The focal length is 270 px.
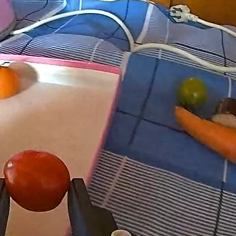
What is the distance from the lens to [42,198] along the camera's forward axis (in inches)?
4.20

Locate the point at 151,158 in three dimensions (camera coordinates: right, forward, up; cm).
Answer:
(3.1, 23.6, -3.5)

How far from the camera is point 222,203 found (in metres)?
0.21

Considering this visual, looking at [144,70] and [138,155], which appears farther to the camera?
[144,70]

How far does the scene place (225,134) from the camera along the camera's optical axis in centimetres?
23.6

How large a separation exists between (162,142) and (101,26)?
0.764ft

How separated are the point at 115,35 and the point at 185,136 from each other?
202 mm

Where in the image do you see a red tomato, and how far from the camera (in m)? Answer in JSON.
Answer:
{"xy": [37, 180], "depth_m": 0.106}

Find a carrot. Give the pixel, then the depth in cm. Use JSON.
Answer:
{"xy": [223, 137], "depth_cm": 23.4}

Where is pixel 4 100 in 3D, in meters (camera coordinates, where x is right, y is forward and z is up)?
(-0.121, 0.266, 0.019)

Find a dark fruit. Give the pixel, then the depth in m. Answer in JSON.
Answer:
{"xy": [230, 112], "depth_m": 0.245}

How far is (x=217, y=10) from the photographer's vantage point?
42.9 centimetres

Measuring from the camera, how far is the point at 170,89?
299 mm

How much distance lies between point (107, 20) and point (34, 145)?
275 mm

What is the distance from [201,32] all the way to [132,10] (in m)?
0.12

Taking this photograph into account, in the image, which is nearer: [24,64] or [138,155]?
[138,155]

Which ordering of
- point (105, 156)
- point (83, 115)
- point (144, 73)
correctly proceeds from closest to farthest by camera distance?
point (105, 156)
point (83, 115)
point (144, 73)

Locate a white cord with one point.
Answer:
[162,46]

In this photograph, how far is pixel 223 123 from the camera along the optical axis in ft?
0.81

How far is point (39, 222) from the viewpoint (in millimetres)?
176

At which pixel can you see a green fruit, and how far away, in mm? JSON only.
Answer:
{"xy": [193, 92], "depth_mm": 273}

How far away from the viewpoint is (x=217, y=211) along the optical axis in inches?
7.93
